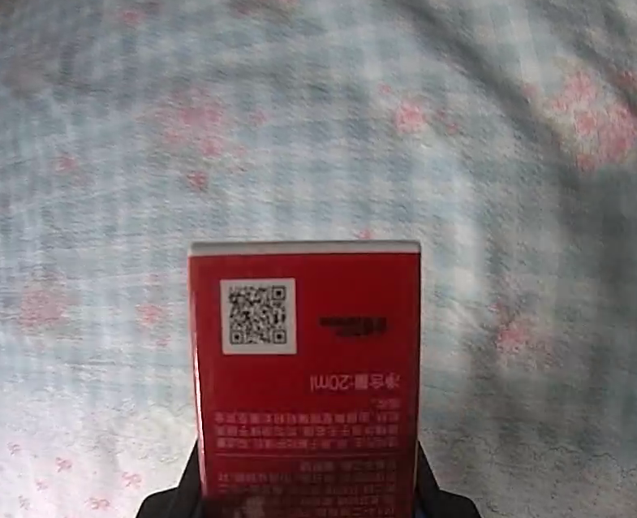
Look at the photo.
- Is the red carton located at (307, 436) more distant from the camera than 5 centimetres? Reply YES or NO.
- YES
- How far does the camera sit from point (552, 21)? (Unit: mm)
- about 188 millimetres
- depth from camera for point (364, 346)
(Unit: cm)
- about 8.3 centimetres
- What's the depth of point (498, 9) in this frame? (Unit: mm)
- about 196 millimetres
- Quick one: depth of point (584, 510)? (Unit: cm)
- about 18.9 centimetres
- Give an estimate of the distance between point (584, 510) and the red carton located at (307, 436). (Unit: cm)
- about 18.7 centimetres
